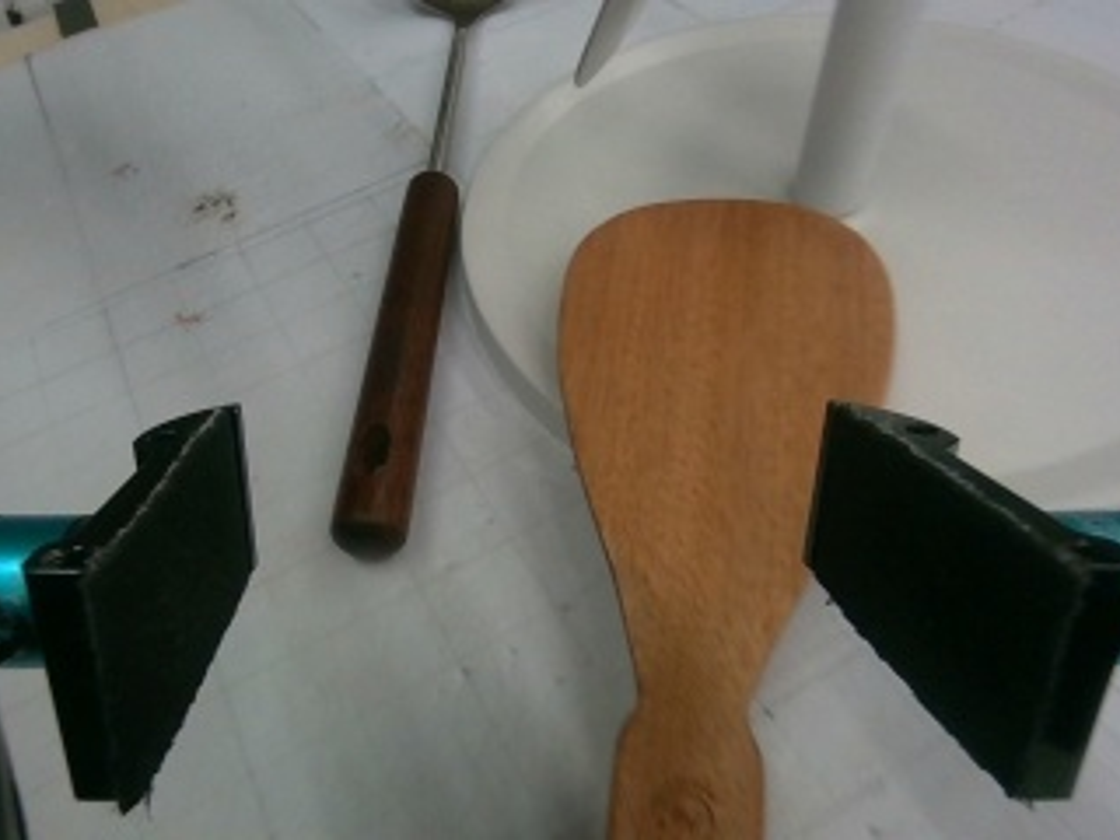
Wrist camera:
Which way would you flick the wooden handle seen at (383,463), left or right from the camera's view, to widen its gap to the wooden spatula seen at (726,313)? Left
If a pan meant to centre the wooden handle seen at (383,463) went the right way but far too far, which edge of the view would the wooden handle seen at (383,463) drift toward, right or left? Right
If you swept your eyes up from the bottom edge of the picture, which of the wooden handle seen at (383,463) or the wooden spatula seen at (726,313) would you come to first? The wooden handle
